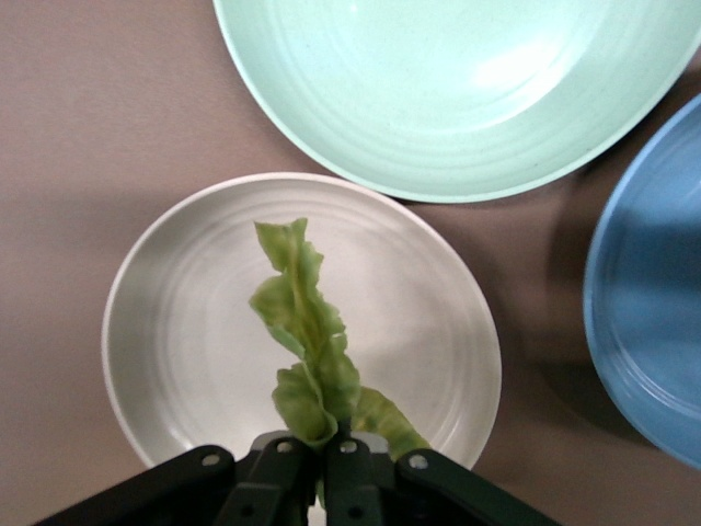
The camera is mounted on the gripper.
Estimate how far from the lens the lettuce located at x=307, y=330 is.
12.5 centimeters.

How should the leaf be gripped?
Gently, without crushing it.

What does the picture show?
A black gripper holds a green leaf over a white dish, with a mint green dish and a blue dish nearby on a brownish surface.

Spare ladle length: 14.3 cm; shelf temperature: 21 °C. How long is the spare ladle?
The spare ladle is 14.3 cm long.

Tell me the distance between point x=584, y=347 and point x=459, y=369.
6.5 centimeters.

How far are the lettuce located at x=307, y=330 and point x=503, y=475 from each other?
17.7 centimeters.

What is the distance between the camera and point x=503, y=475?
23.6 centimeters.

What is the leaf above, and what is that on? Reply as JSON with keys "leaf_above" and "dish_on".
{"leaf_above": "white dish", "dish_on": "brownish surface"}

